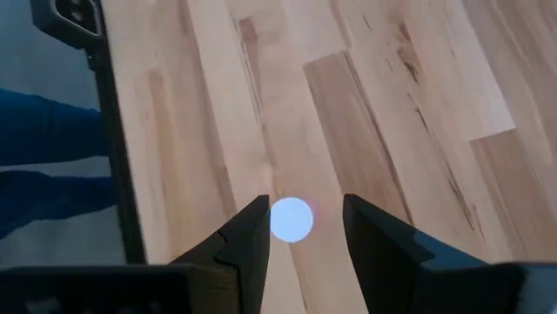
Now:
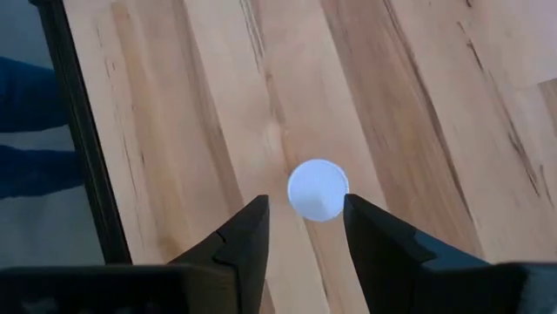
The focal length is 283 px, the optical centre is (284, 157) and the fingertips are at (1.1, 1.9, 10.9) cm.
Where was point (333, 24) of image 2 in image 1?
[314, 91]
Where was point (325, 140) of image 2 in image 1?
[307, 181]
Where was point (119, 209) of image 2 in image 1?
[142, 228]
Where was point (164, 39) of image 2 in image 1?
[186, 97]
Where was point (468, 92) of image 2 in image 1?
[417, 147]
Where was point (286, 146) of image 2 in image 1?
[276, 185]
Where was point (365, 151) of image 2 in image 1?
[338, 191]
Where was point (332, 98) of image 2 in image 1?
[312, 148]
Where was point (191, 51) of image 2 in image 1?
[206, 108]
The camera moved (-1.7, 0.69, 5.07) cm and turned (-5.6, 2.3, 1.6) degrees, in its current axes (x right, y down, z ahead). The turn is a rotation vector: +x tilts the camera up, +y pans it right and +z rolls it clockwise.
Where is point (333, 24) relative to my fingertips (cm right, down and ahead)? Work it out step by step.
Same point in image 1: (314, 91)
Lens distortion: small
With the camera's turn undone = (314, 91) rotated by (5.6, -2.3, -1.6) degrees = (301, 61)
Disparity in y = 61 - 24 = 37 px
Pixels from centre = 61 - 157 = -96 px
Depth = (focal length * move down - pixels from centre * move ahead) / disparity = (283 * 0.69 - (-96) * 5.07) / 37 = (195.27 - (-486.72)) / 37 = 681.99 / 37 = 18.4 cm
Right of the camera = (x - centre x) * depth / focal length = (333 - 284) * 18.4 / 283 = 3.2 cm
Down from the camera = (y - centre y) * depth / focal length = (24 - 157) * 18.4 / 283 = -8.6 cm
Offset = (right, down, depth) - fingertips = (3.2, -8.6, 18.4) - (1.1, 1.9, 10.9) = (2.1, -10.5, 7.5) cm
Would closing now pinch that exact spot? no
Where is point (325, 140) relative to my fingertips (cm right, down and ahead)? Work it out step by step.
Same point in image 1: (307, 181)
Lens distortion: small
With the camera's turn undone = (307, 181) rotated by (5.6, -2.3, -1.6) degrees = (296, 153)
Disparity in x = 296 - 325 = -29 px
Pixels from centre = 296 - 284 = 12 px
Depth = (focal length * move right - pixels from centre * move ahead) / disparity = (283 * (-1.7) - 12 * 5.07) / (-29) = (-481.1 - 60.84) / (-29) = -541.94 / (-29) = 18.7 cm
Right of the camera = (x - centre x) * depth / focal length = (325 - 284) * 18.7 / 283 = 2.7 cm
Down from the camera = (y - centre y) * depth / focal length = (140 - 157) * 18.7 / 283 = -1.1 cm
Offset = (right, down, depth) - fingertips = (2.7, -1.1, 18.7) - (1.1, 1.9, 10.9) = (1.6, -3.0, 7.8) cm
Would closing now pinch that exact spot? no
